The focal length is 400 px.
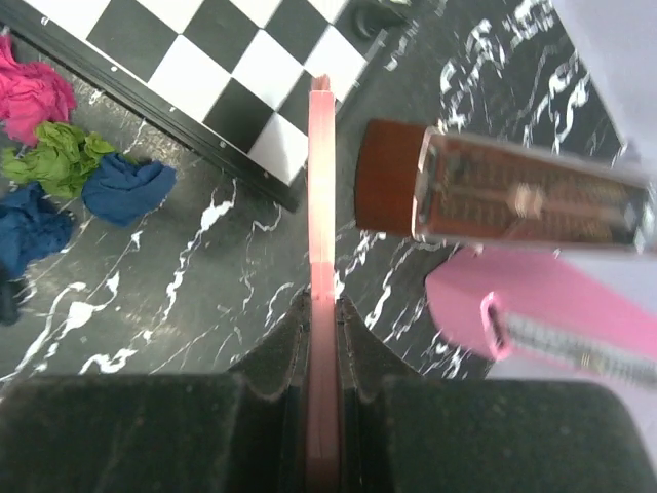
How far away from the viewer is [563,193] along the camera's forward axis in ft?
0.704

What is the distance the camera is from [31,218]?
0.223 m

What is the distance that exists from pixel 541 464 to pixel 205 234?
0.281 meters

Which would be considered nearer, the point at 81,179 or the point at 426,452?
the point at 426,452

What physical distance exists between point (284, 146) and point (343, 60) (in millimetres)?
74

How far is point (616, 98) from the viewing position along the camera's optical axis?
0.459 metres

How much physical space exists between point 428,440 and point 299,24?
28.2 cm

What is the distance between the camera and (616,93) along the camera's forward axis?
17.84 inches

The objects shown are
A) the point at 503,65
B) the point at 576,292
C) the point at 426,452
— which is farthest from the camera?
the point at 503,65

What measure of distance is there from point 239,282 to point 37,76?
0.176 meters

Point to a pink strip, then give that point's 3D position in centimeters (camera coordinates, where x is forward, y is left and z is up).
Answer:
(321, 185), at (13.8, 0.2, 2.2)

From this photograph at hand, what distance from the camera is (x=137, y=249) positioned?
0.269m

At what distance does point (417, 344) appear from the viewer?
1.375 feet

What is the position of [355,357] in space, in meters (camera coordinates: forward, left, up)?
(0.086, -0.006, -0.023)

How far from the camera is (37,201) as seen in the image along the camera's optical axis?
22.6 centimetres

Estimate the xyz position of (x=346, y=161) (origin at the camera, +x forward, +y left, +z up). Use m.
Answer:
(0.327, -0.014, 0.072)

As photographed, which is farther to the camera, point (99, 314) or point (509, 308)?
point (509, 308)

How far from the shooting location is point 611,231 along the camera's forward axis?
19.8cm
